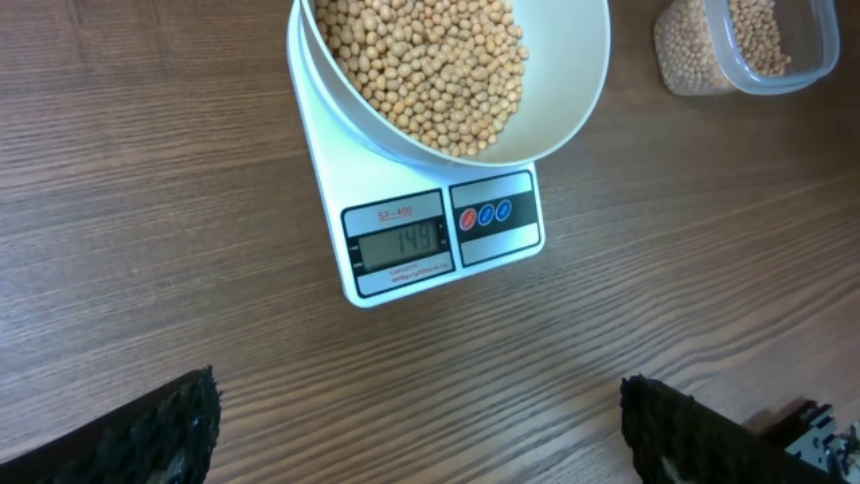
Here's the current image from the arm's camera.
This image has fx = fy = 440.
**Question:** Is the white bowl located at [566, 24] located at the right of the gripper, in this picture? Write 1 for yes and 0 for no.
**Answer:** 1

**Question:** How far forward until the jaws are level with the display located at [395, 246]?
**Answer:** 6.7 inches

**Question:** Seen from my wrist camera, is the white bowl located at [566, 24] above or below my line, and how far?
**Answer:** Up by 3.0 inches

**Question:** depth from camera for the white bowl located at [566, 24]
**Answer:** 10.1 inches

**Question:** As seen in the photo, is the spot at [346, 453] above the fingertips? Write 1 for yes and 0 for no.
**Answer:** 0

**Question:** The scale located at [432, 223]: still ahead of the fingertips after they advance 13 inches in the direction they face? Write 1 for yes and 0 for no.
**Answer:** 0

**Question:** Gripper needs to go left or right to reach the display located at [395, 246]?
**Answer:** Left

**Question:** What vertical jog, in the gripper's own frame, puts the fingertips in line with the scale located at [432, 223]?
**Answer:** Down by 1.6 inches

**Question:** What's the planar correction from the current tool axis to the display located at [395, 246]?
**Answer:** Left by 0.9 inches, then down by 1.9 inches

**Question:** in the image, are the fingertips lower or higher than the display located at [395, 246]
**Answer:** Lower

